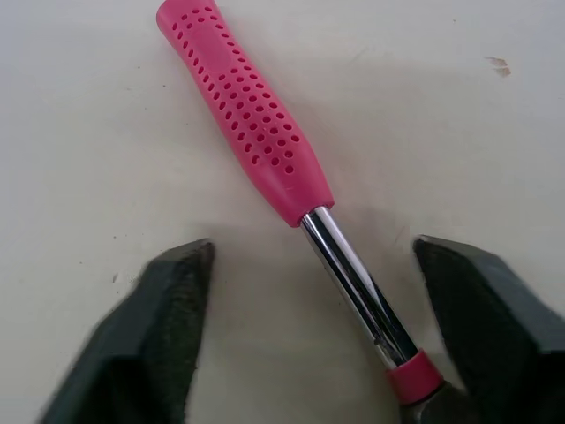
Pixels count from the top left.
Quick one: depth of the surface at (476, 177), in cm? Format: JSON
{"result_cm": 11.5}
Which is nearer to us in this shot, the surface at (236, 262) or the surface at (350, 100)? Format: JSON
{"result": "surface at (236, 262)"}
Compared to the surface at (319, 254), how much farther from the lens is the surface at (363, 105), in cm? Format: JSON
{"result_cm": 2.6}
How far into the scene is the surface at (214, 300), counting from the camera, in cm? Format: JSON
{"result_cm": 9.8}
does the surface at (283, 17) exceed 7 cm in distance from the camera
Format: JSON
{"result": true}
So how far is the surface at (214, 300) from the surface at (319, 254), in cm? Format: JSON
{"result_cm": 3.3}
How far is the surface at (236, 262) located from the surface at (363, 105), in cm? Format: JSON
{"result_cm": 7.3}
